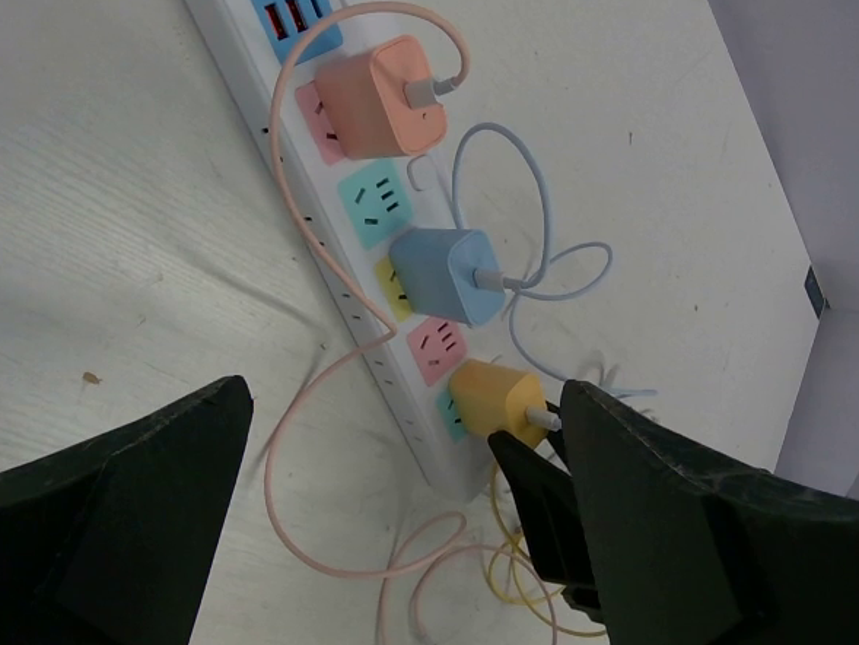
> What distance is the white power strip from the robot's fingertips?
17.3 cm
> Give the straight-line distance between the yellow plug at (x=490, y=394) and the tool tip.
15.9 cm
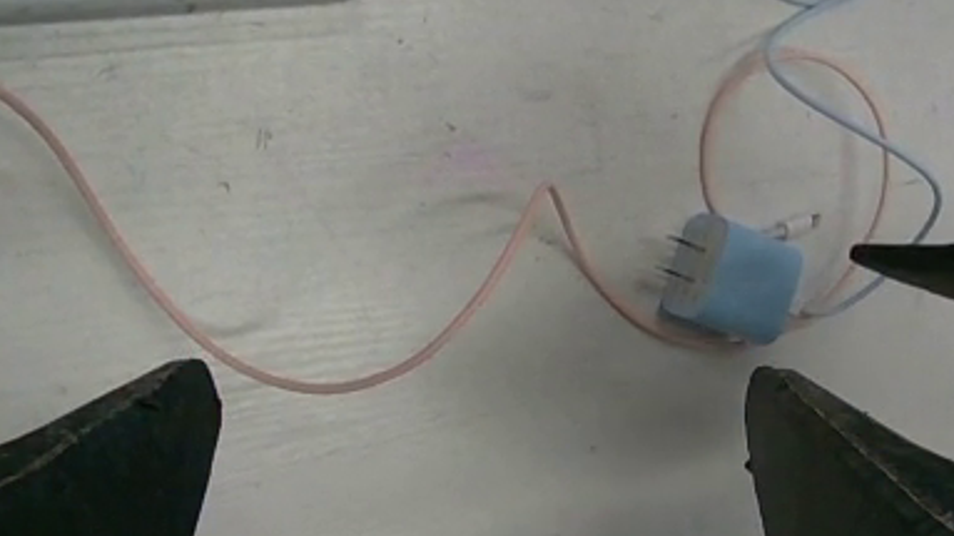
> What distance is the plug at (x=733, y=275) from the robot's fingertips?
24.6 cm
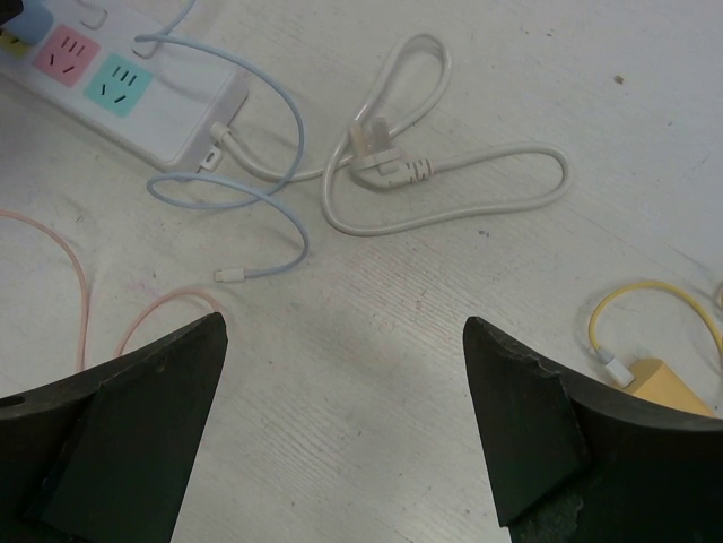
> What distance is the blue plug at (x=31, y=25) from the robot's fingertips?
29.5 cm
